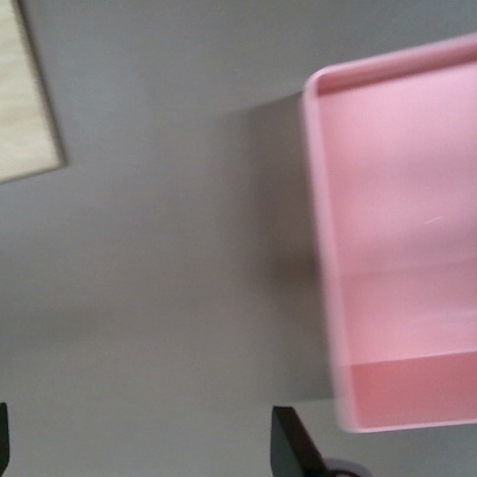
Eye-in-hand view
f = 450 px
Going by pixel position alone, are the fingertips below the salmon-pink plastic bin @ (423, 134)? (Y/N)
Y
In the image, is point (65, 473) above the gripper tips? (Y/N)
N
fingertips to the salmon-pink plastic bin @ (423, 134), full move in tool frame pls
25.2 cm right, 14.0 cm up, 27.5 cm forward
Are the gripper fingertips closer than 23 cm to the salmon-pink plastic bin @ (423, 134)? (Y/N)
N
